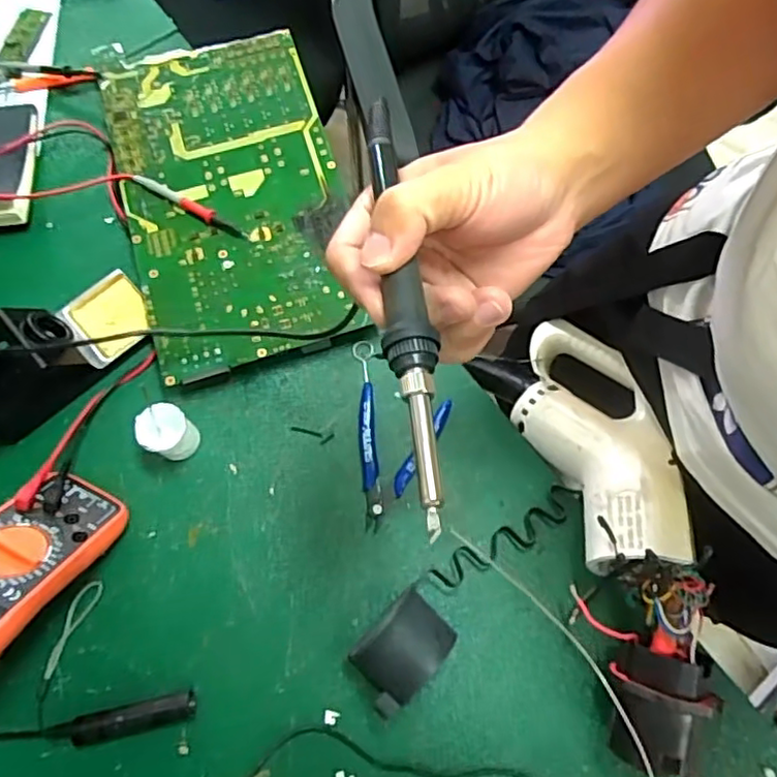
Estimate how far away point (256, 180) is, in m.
0.601
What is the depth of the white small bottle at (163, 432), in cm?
53.1
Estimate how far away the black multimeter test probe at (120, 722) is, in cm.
47.2
